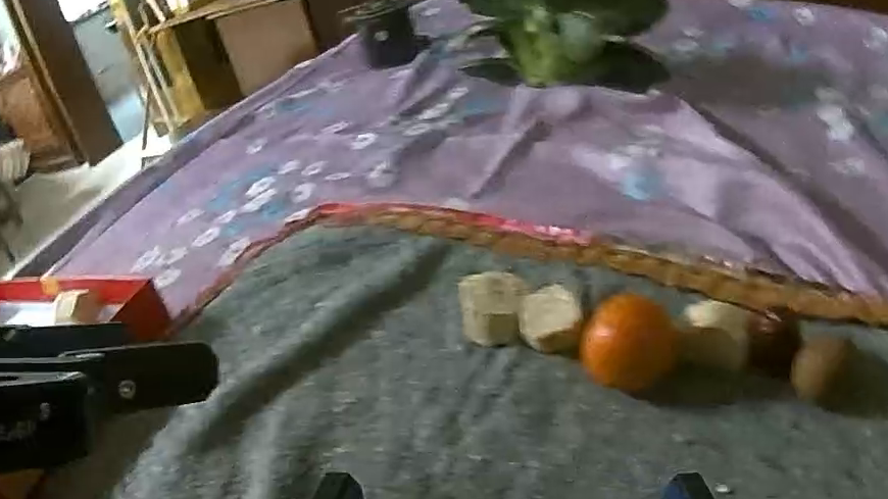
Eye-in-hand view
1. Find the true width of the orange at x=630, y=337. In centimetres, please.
I'd estimate 3.4cm.
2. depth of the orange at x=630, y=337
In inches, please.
I'd estimate 8.3in.
